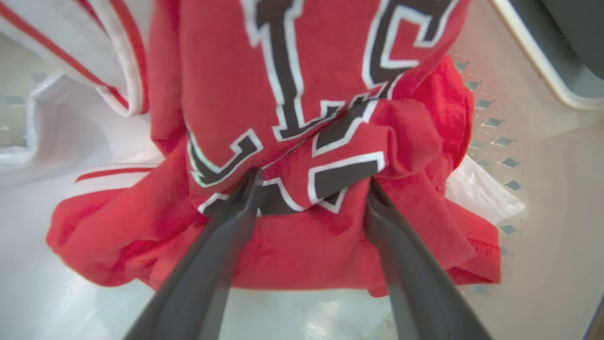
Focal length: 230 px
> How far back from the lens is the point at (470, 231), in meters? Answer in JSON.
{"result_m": 0.117}
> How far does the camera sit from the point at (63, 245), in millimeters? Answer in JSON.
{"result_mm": 84}
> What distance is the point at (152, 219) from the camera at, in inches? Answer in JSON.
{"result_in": 3.3}
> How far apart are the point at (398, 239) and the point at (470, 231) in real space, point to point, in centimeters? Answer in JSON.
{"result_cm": 7.6}
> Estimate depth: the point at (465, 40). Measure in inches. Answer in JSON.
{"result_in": 4.4}
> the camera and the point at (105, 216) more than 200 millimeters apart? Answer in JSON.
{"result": false}
